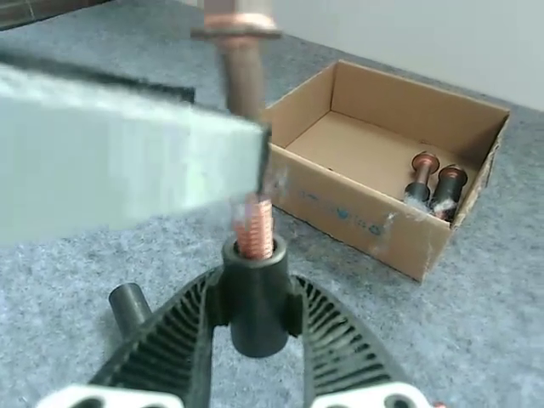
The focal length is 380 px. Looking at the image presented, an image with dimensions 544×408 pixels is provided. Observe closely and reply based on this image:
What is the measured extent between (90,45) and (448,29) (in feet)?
1.422

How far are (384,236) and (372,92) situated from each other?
0.165 metres

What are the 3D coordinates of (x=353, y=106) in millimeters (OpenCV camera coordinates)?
(68, -92, 362)

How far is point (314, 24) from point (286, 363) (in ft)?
1.445

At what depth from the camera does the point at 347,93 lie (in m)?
0.358

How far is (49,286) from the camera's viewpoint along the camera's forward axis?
0.759 ft

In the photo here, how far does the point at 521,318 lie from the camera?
0.721 ft

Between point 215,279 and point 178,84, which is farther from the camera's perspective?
point 178,84

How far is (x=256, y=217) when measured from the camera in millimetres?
96

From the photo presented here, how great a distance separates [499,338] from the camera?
0.211 m

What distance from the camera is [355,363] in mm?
83

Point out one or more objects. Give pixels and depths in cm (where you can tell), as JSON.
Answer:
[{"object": "copper bolt", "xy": [240, 71]}, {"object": "black sleeve", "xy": [256, 293], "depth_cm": 10.3}]

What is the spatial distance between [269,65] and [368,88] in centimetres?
16.1

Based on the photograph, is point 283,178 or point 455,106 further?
point 455,106

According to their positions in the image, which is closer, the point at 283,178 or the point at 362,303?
the point at 362,303

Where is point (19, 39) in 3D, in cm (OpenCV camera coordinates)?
(-35.2, -22.2, 51.3)

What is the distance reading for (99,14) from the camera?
58.4 centimetres

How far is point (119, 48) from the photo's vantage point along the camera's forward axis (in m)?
0.492
